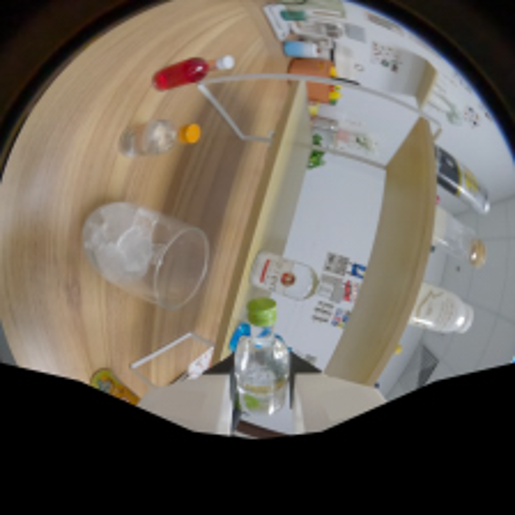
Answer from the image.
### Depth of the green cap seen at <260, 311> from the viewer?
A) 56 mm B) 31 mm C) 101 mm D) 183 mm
C) 101 mm

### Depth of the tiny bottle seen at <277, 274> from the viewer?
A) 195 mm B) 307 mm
A) 195 mm

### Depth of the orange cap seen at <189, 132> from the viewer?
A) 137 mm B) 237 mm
A) 137 mm

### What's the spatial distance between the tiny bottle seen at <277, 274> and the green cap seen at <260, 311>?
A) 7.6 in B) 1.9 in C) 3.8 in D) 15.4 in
C) 3.8 in

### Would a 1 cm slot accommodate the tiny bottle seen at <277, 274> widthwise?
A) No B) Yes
A) No

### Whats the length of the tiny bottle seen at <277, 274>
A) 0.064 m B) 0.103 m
A) 0.064 m

